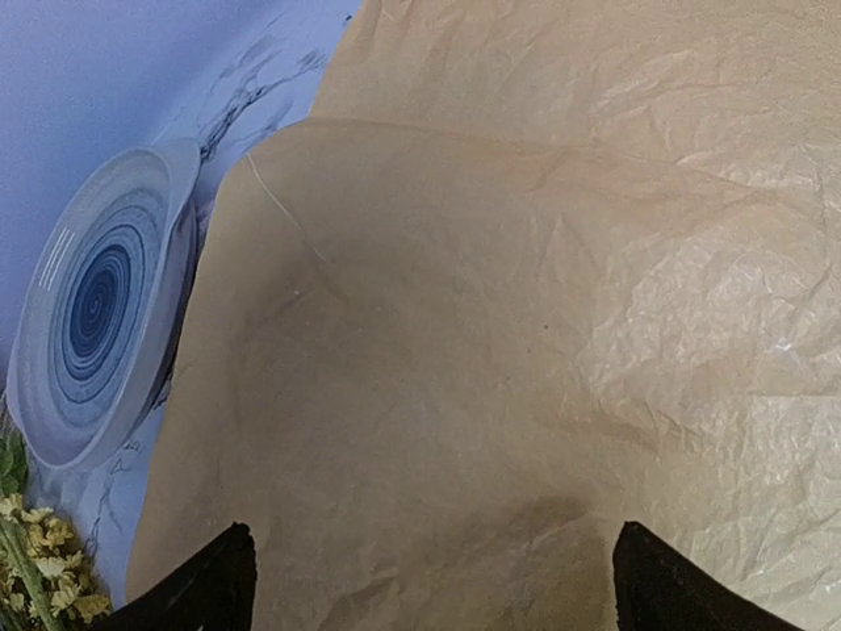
Prompt: Distance, please: fingertips to the paper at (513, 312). I need it in centimetres.
Response: 6.8 centimeters.

